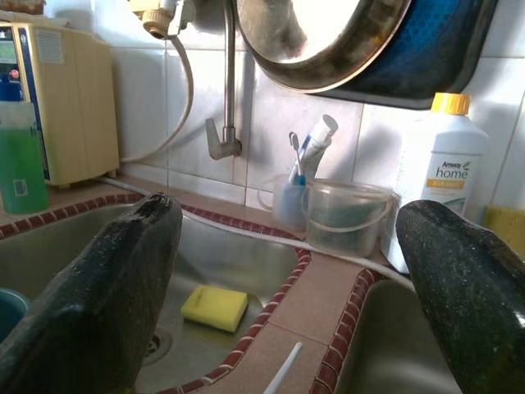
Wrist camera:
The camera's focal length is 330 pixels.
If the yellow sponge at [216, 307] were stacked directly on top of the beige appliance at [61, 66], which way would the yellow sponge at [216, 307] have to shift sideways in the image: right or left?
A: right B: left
B: left
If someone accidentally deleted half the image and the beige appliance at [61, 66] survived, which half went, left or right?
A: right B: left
A: right
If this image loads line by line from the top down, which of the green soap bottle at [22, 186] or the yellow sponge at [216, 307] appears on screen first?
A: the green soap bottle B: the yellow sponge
A: the green soap bottle
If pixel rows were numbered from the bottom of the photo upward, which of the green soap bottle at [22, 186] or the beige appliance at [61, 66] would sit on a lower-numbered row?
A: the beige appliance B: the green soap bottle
B: the green soap bottle
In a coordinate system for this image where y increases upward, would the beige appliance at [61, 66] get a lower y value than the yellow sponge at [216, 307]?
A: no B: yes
A: no
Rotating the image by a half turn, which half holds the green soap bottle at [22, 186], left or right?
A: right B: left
A: right
